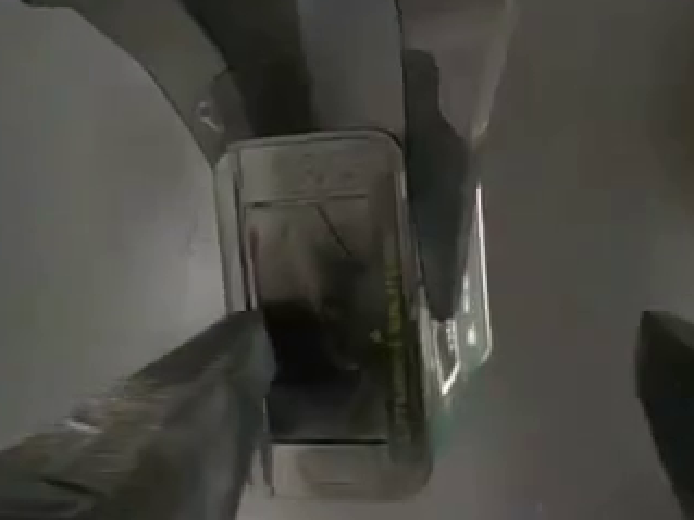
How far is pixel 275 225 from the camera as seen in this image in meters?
0.126

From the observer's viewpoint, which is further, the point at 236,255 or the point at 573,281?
the point at 573,281

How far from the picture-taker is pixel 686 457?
0.292ft

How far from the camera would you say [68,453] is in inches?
2.62

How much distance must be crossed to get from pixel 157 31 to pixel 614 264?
0.734ft

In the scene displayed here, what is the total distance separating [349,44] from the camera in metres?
0.288

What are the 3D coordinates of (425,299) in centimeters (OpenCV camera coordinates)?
(1.4, 0.7, 12.7)

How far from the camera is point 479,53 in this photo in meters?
0.109

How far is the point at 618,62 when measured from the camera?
29.4 centimetres

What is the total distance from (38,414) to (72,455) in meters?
0.225

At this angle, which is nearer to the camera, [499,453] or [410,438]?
[410,438]

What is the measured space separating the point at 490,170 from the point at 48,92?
0.582 ft

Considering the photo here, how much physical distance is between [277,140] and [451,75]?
3.3 centimetres

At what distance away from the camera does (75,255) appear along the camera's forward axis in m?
0.275

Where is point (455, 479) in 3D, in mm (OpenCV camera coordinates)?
(43, 85, 276)

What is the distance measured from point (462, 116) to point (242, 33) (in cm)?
4.6

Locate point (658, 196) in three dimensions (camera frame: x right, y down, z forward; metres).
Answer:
(0.133, -0.027, 0.290)

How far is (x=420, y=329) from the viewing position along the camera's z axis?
0.407 ft

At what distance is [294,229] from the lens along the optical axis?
12.5 centimetres

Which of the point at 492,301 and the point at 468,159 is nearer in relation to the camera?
the point at 468,159
